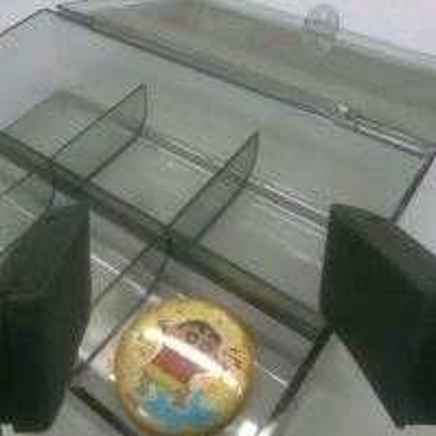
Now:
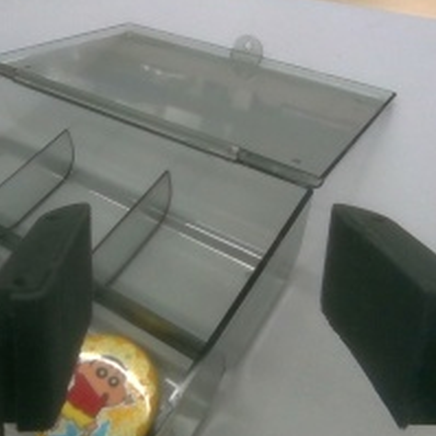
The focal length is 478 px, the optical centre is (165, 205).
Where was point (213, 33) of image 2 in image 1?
[284, 2]
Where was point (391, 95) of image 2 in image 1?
out of view
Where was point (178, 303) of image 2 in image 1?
[264, 272]
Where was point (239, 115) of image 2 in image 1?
[318, 84]
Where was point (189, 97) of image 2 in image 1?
[262, 64]
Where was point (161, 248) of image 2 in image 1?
[242, 214]
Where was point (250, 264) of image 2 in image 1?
hidden
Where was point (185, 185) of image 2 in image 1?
[264, 151]
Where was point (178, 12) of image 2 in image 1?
out of view
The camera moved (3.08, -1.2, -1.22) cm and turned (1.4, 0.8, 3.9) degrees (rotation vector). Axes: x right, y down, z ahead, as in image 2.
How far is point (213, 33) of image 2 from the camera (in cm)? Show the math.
In image 1: (284, 2)
Lens distortion: small
With the camera's turn undone = (284, 2) rotated by (-1.4, -0.8, -3.9) degrees = (262, 9)
Parallax in x = 262 - 213 = 49 px
Pixels from centre = 262 - 165 = 97 px
Depth = (focal length * move right - pixels from centre * move ahead) / parallax = (478 * 3.08 - 97 * (-1.22)) / 49 = (1472.24 - (-118.34)) / 49 = 1590.58 / 49 = 32.5 cm
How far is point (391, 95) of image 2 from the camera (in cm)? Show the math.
In image 1: out of view, so can't triangulate
Estimated depth: about 26.2 cm
